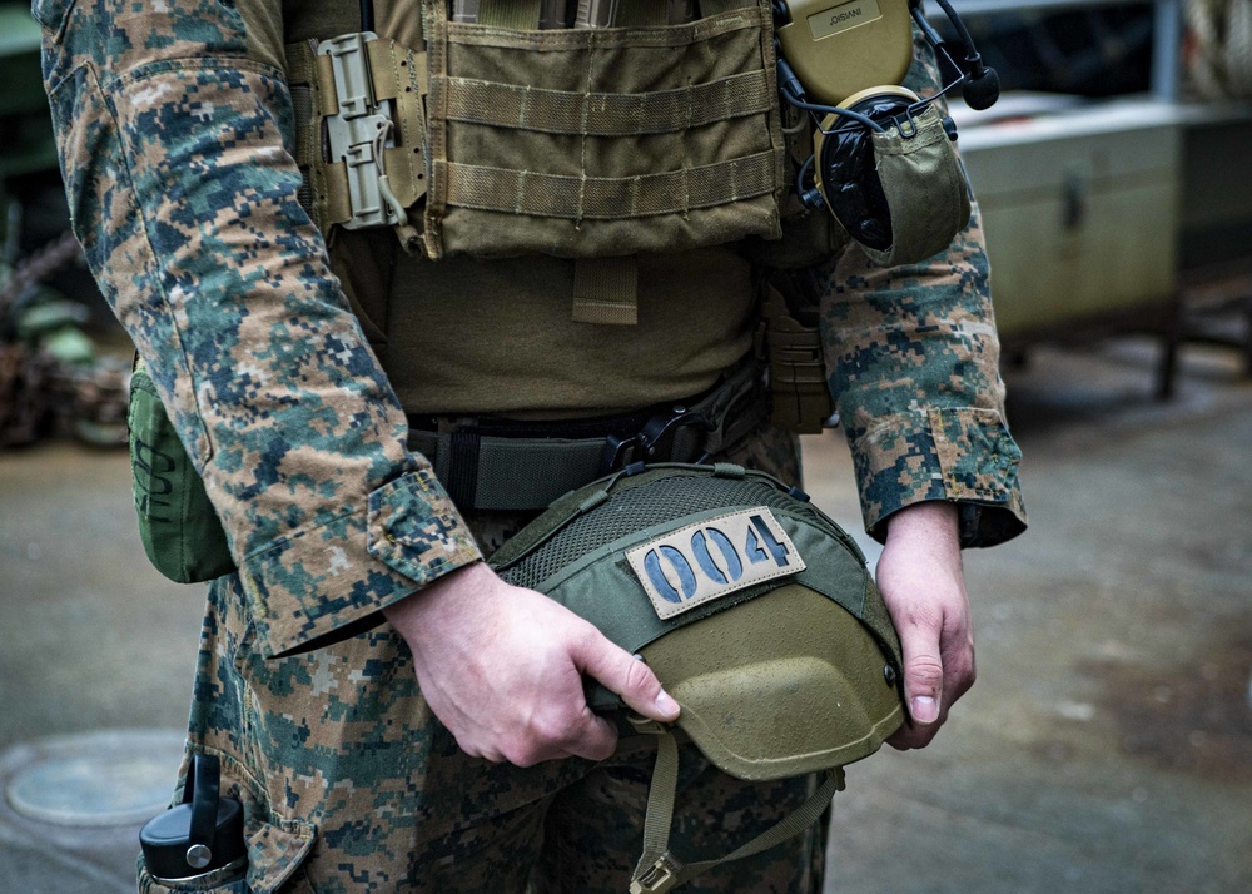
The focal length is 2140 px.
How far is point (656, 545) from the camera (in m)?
1.420
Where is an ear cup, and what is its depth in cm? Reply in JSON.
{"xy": [858, 165], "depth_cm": 150.8}
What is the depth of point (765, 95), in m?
1.535
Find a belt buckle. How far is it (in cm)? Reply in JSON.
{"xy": [667, 432], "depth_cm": 157.4}
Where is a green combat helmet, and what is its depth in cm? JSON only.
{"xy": [724, 630], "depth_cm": 139.9}
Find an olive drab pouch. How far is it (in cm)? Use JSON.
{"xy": [172, 493], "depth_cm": 143.8}
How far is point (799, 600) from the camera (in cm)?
142.9
